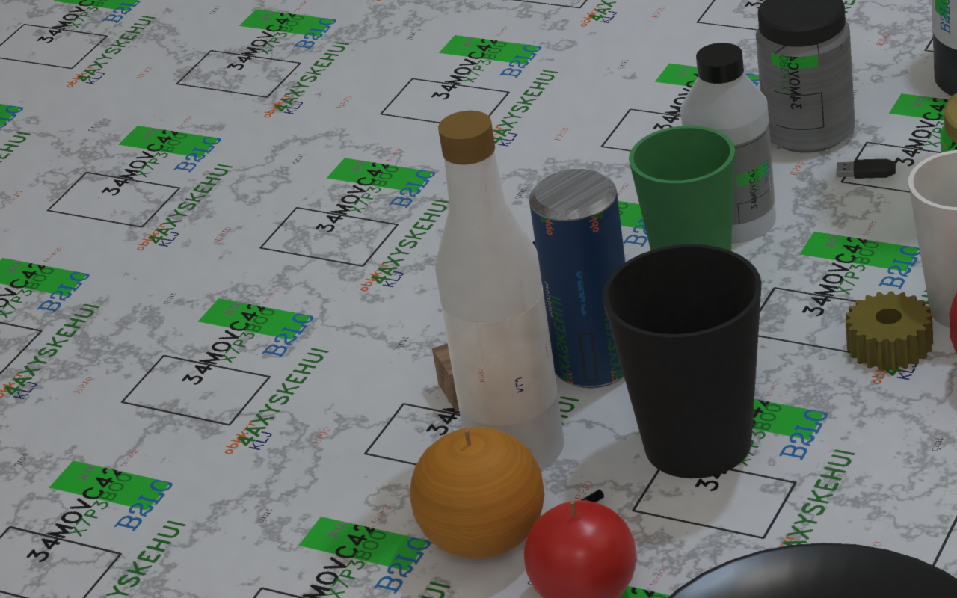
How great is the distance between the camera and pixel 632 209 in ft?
5.821

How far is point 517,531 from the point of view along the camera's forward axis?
4.820 feet

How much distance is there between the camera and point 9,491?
1.610m

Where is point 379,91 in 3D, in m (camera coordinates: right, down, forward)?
(-0.074, -0.156, 1.949)

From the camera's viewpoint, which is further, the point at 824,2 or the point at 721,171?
the point at 824,2

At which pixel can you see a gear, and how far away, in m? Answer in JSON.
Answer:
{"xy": [889, 330], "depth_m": 1.589}

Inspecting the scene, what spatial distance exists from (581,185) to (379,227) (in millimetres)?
271

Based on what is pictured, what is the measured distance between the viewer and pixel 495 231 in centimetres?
146.9

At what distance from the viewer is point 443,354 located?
5.308 ft

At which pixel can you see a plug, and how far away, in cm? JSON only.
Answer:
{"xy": [866, 168], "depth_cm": 176.3}

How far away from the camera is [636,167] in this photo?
165.4 cm

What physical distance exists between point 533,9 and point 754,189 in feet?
1.239

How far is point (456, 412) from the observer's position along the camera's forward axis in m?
1.615

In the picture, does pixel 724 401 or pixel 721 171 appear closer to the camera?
pixel 724 401

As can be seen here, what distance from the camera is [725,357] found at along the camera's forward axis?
1.474m

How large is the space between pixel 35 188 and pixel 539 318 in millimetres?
540

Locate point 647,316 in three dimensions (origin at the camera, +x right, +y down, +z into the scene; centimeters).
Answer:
(10.0, 1.0, 154.2)

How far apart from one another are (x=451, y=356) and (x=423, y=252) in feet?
0.808
